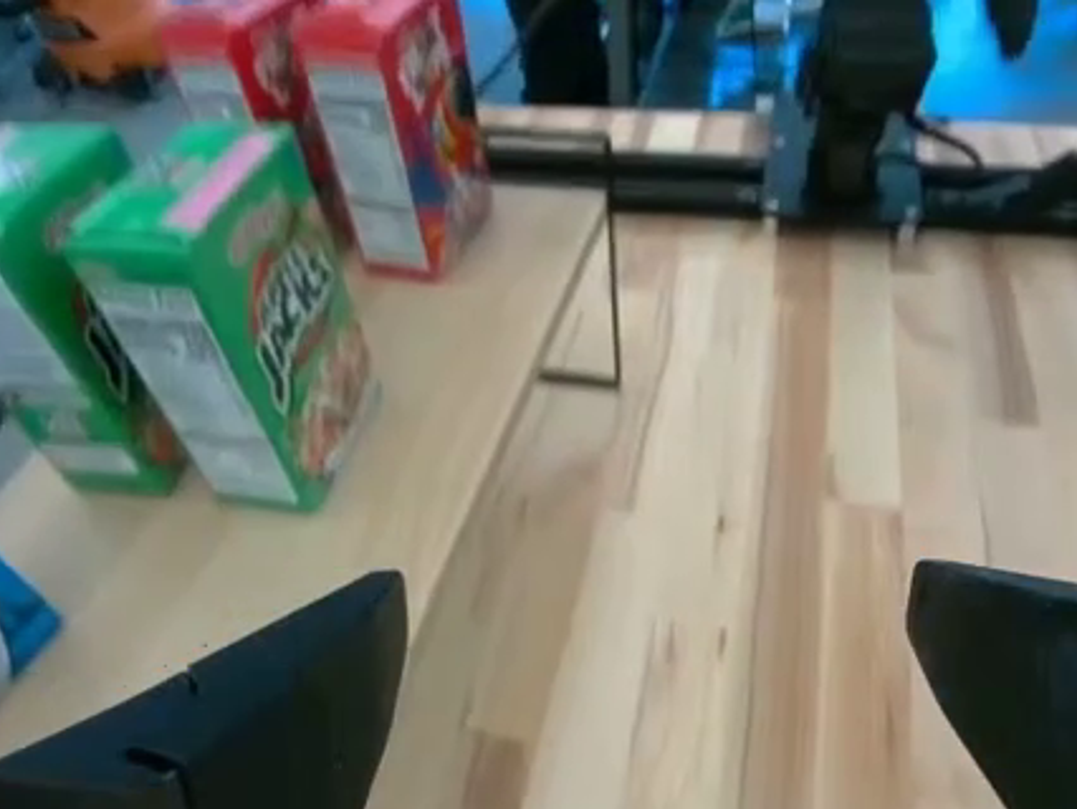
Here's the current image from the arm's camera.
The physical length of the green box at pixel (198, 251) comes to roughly twelve centimetres.
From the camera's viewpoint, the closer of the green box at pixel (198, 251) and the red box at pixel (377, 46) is the green box.
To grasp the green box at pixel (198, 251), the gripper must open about eight centimetres.
